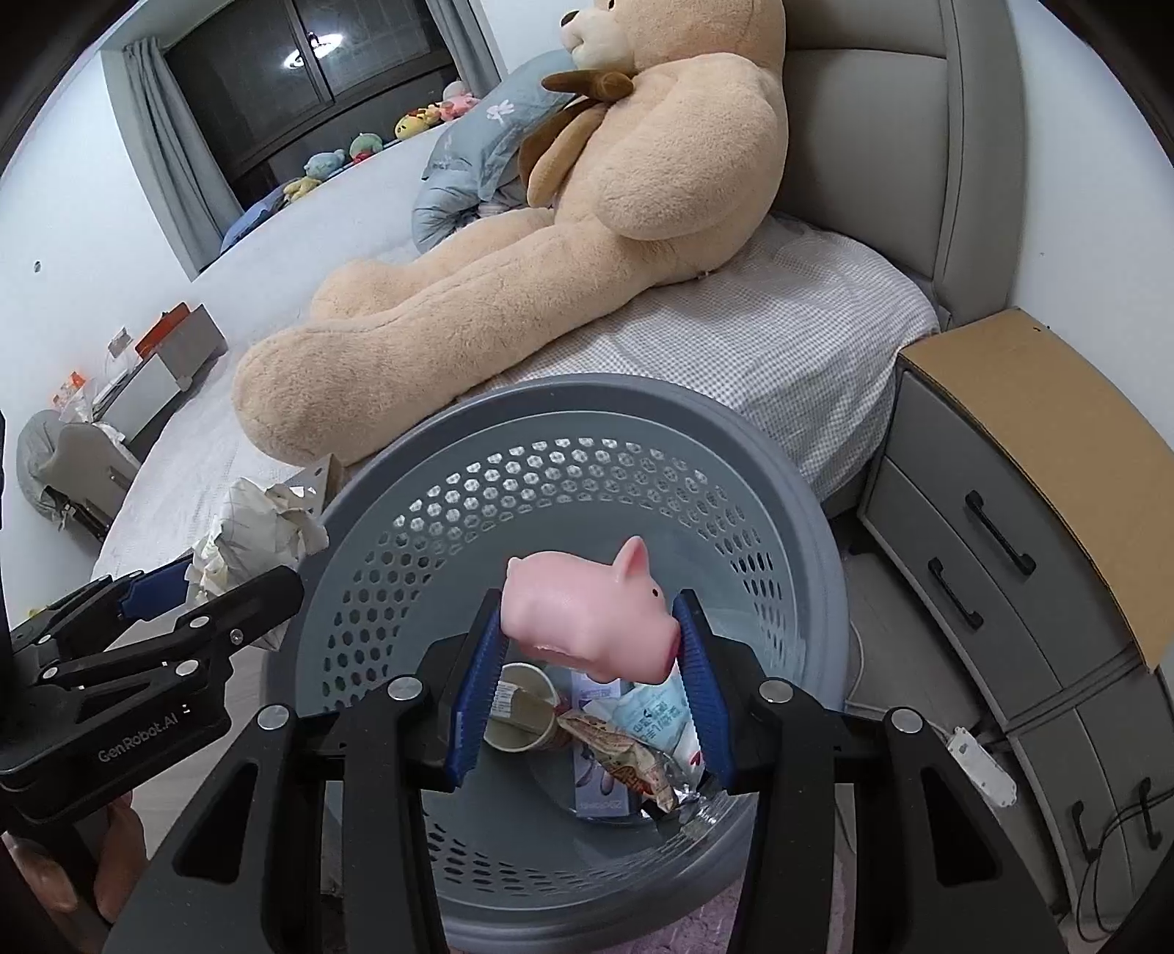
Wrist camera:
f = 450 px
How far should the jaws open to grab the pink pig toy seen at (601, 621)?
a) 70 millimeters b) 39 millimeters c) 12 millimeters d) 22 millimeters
b) 39 millimeters
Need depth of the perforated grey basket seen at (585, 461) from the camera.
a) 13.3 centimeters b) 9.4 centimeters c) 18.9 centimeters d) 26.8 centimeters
d) 26.8 centimeters
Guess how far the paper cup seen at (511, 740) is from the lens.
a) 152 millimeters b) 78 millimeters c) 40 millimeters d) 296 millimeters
d) 296 millimeters
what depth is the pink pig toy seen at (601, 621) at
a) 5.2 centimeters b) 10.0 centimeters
b) 10.0 centimeters
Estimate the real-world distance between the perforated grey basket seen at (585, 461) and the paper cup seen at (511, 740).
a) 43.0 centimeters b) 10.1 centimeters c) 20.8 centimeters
c) 20.8 centimeters
